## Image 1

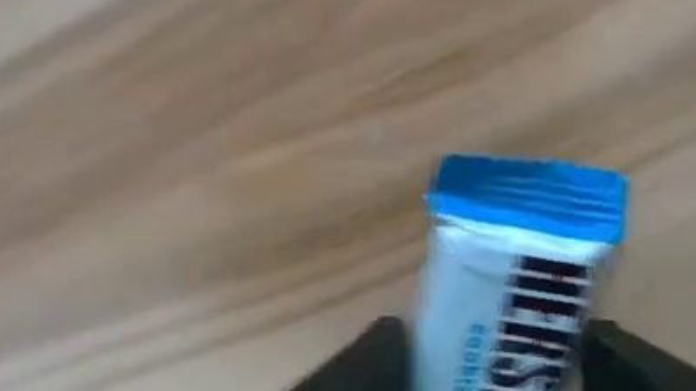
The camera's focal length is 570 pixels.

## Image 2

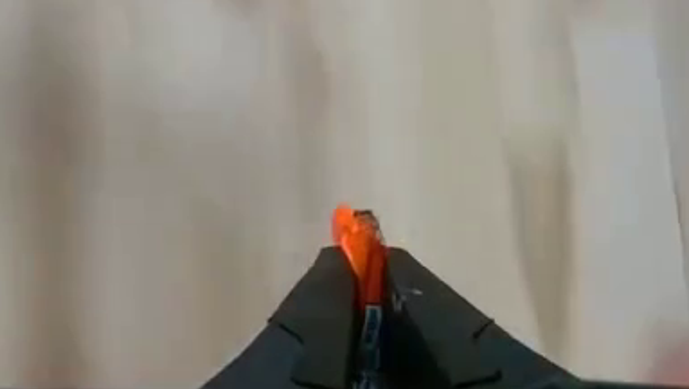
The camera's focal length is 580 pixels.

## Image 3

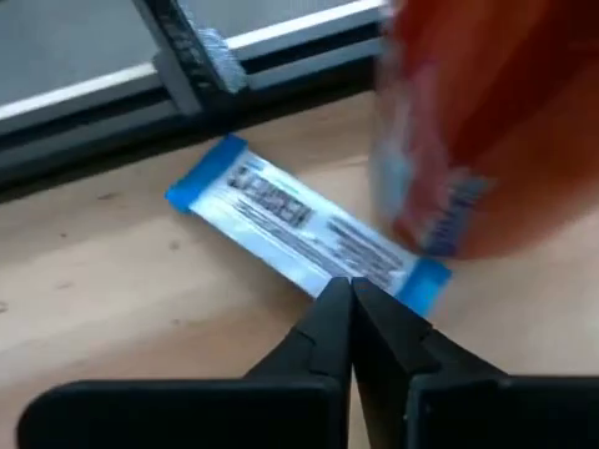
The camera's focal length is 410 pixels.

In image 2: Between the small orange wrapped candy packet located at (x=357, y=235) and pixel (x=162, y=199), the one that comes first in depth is the small orange wrapped candy packet located at (x=357, y=235).
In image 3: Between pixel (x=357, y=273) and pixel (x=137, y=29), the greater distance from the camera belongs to pixel (x=137, y=29).
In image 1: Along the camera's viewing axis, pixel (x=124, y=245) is 11.4 centimetres out.
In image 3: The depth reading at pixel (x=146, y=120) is 14.4 centimetres.
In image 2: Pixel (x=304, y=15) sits 24.2 centimetres from the camera.
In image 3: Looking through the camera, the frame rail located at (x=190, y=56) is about 12.7 centimetres away.
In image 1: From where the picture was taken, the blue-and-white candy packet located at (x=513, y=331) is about 8.6 centimetres away.
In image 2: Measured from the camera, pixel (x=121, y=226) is 22.1 centimetres away.
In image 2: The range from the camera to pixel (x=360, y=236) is 10.2 centimetres.
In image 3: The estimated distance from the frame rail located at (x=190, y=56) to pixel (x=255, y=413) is 11.8 centimetres.
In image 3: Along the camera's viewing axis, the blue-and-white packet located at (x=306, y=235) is 12.9 centimetres out.
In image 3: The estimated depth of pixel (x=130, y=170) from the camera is 15.5 centimetres.
